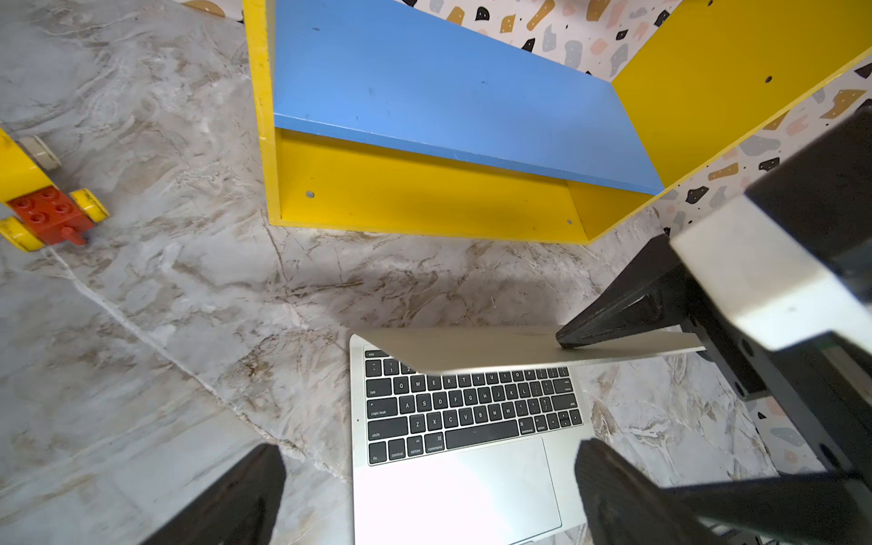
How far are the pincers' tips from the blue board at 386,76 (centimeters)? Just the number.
30.5
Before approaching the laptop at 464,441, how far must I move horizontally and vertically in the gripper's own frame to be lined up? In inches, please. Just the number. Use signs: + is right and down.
(1.4, 8.0)
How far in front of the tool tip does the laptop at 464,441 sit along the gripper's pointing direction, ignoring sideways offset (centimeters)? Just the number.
15.8
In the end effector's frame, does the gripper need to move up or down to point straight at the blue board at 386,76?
up
